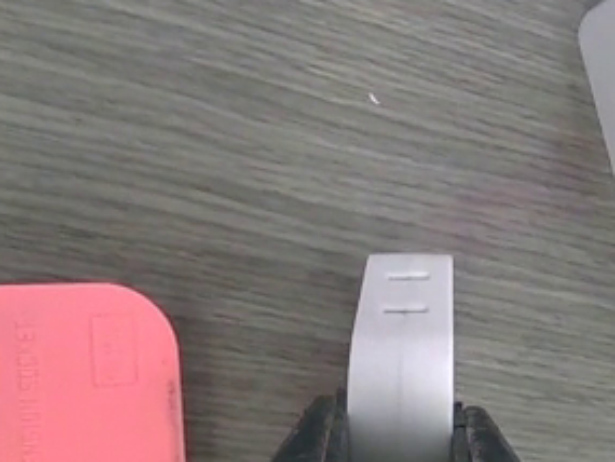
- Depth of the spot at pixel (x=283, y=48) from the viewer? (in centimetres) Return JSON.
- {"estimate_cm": 20.7}
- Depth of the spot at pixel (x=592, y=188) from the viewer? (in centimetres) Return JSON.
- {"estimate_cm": 21.9}
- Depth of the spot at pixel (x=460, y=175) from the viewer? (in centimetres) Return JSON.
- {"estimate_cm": 21.1}
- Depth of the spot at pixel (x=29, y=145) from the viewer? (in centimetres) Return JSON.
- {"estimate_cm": 19.1}
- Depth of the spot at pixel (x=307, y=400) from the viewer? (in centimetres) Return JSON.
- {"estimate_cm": 19.4}
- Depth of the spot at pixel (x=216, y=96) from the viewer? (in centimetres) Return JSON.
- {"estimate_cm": 20.1}
